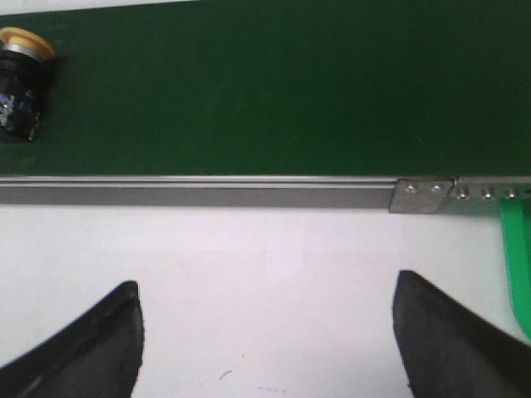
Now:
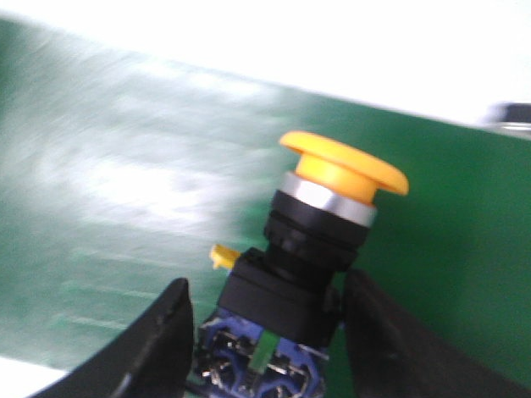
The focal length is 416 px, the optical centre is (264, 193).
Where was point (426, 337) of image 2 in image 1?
on the gripper
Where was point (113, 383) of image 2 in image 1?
on the gripper
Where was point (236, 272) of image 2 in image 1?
moved
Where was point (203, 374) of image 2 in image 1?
moved
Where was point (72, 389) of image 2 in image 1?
on the gripper
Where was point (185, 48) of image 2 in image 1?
out of view
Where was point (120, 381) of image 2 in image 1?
on the gripper
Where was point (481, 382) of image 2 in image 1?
on the gripper
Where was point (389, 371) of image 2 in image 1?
on the gripper
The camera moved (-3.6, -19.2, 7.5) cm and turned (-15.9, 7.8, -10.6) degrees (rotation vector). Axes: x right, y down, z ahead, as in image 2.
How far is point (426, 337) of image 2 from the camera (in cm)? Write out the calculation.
Match in image 1: it moves with the camera, so can't triangulate
Depth by eye ≈ 8.1 cm
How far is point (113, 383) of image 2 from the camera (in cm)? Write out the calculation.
Match in image 1: it moves with the camera, so can't triangulate
Depth by eye ≈ 6.8 cm
